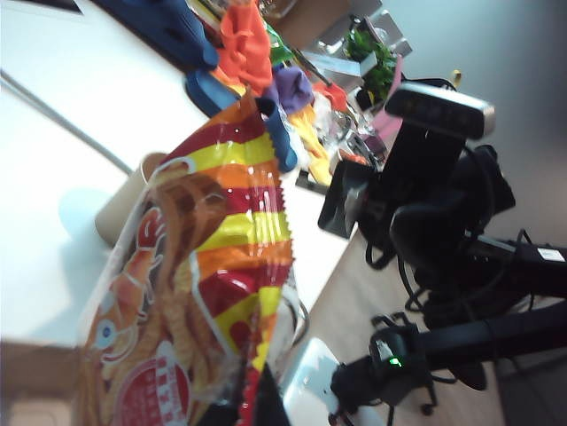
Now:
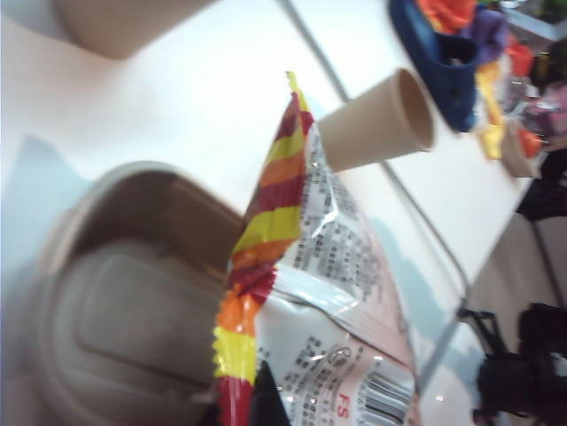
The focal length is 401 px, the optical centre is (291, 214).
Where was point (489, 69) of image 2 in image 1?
[306, 113]
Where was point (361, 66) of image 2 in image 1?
[157, 144]
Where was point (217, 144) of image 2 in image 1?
out of view
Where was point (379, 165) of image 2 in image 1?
hidden
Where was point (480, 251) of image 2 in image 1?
[325, 270]
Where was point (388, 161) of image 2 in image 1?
hidden
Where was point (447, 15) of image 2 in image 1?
[249, 79]
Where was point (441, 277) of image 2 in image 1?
hidden
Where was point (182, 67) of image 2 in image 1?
out of view
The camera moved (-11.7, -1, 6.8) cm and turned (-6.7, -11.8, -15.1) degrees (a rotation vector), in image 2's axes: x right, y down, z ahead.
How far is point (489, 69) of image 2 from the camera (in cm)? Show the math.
Same point in image 1: (306, 113)
Lens distortion: small
Corrected for the turn = (306, 113) rotated by (6.7, 11.8, 15.1) degrees = (427, 76)
Parallax in x = 427 - 489 = -62 px
Pixels from centre = 427 - 291 = 136 px
Depth = (focal length * move right - pixels from centre * move ahead) / parallax = (401 * (-11.7) - 136 * 6.8) / (-62) = (-4691.7 - 924.8) / (-62) = -5616.5 / (-62) = 90.6 cm
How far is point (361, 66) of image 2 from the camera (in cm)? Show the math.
Same point in image 1: (157, 144)
Lens distortion: small
Corrected for the turn = (157, 144) rotated by (6.7, 11.8, 15.1) degrees = (269, 77)
Parallax in x = 269 - 361 = -92 px
Pixels from centre = 269 - 291 = -22 px
Depth = (focal length * move right - pixels from centre * move ahead) / parallax = (401 * (-11.7) - (-22) * 6.8) / (-92) = (-4691.7 - (-149.6)) / (-92) = -4542.1 / (-92) = 49.4 cm
